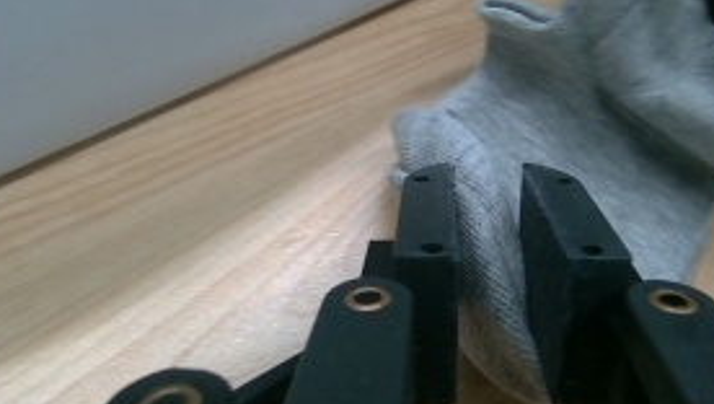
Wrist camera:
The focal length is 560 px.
From the camera's viewpoint, the farther of pixel (332, 374) and pixel (622, 84) is pixel (622, 84).
Relative to the camera, pixel (513, 389) sits at a depth of 0.10 m.
Of pixel (585, 34) and pixel (3, 172), the camera is farther from pixel (3, 172).
The depth of pixel (151, 141) is 0.15 m.
The distance from the camera to pixel (492, 167) is 0.11 m.
